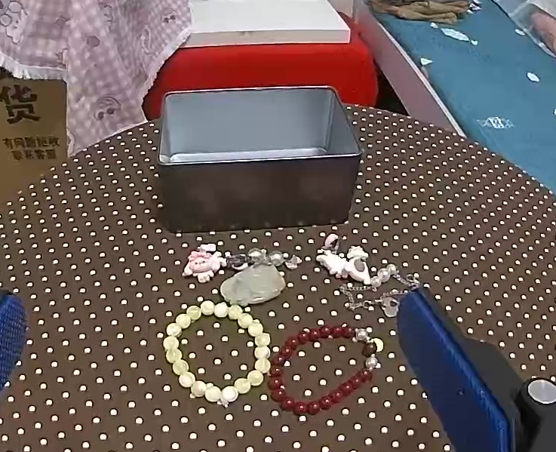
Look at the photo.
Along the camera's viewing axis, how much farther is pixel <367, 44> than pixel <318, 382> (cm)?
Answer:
129.4
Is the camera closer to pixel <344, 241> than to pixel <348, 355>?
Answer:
nope
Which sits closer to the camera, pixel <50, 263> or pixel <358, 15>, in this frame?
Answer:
pixel <50, 263>
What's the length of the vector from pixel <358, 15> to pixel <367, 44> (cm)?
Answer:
13.8
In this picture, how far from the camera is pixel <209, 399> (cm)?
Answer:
26.4
